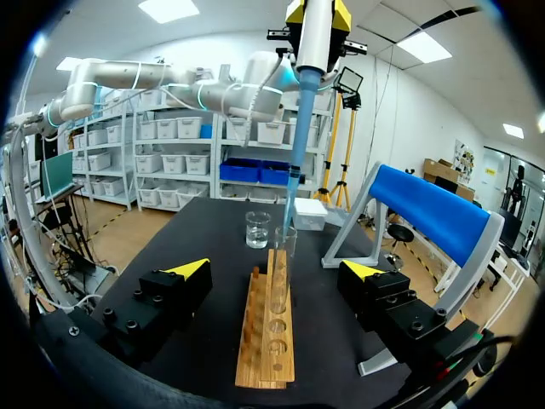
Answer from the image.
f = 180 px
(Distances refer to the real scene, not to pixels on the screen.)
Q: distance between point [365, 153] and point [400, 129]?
2.7 ft
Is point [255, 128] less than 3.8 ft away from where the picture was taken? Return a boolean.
false
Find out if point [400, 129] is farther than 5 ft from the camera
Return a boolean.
true
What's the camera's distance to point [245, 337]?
0.7 ft
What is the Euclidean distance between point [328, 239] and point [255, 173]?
4.5 ft
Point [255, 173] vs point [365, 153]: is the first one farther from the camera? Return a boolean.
false
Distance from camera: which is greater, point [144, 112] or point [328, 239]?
point [144, 112]
